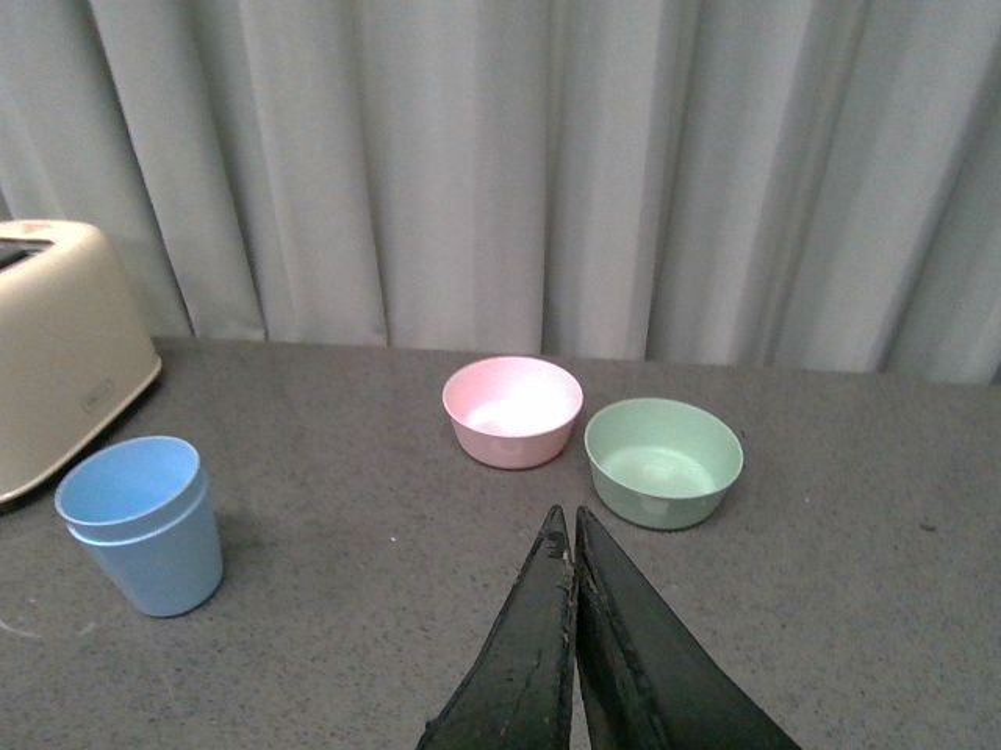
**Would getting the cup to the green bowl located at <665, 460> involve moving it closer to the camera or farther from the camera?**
Farther

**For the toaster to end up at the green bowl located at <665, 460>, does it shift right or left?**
Right

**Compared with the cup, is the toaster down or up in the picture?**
Up

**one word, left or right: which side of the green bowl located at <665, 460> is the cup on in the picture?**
Left

